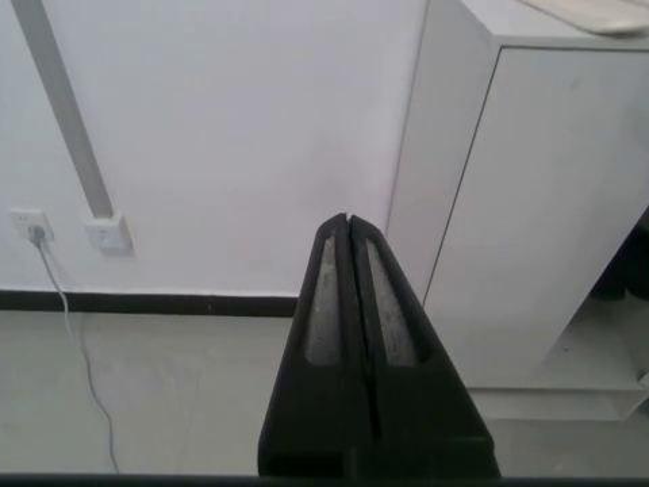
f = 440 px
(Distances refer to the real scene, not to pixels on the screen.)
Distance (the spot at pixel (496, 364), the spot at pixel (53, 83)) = 0.937 m
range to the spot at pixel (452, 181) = 0.566 m
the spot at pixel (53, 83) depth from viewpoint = 0.723 m
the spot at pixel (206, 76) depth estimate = 0.745 m
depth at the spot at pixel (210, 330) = 1.122 m
